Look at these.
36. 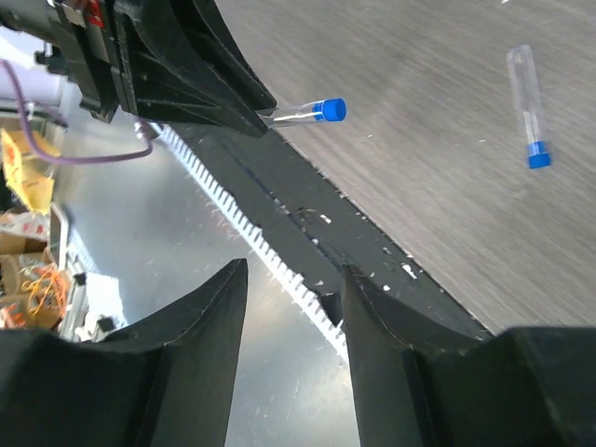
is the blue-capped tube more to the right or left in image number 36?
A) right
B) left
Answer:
A
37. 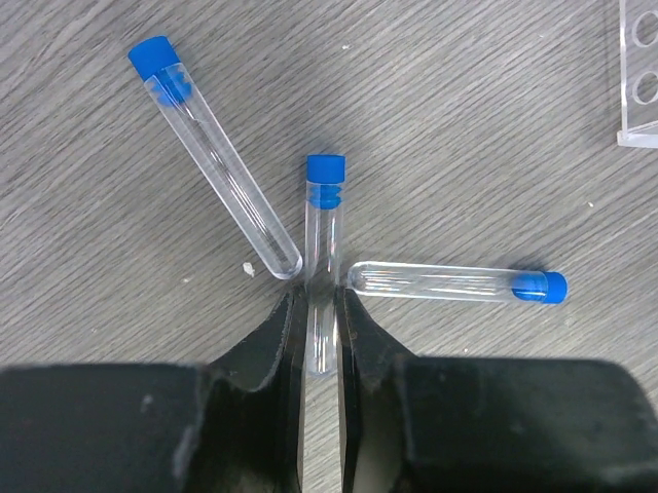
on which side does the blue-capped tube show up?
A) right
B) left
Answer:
B
